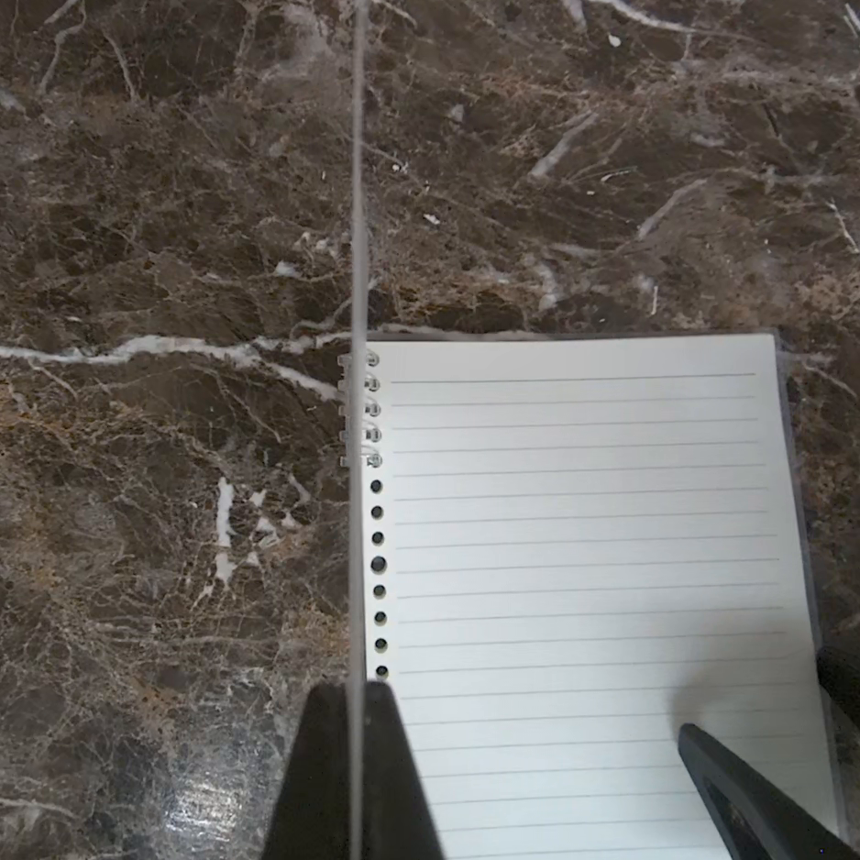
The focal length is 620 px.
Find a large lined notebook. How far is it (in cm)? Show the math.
Pixel: (587, 589)
Edges: (365, 635), (811, 623)
Apparent span = √((811 − 365)² + (635 − 623)²) = 446 px
True span ≈ 17.9 cm
Depth = focal length × true span / apparent span = 620 × 17.9 / 446 = 24.9 cm
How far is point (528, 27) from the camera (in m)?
0.291
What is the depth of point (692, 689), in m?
0.243
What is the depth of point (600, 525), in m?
0.253
